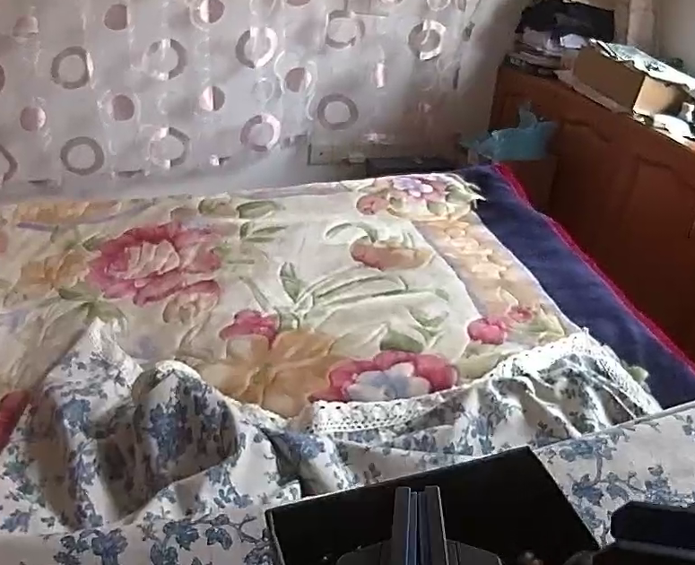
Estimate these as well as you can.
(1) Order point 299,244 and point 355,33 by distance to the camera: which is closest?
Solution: point 299,244
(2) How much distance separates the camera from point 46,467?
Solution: 22.0 in
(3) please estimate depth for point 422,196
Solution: 52.9 in
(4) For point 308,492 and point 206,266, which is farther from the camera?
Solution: point 206,266
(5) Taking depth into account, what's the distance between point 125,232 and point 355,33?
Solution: 47.0 in
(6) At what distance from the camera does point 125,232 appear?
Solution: 44.4 in
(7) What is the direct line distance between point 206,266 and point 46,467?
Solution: 21.2 in
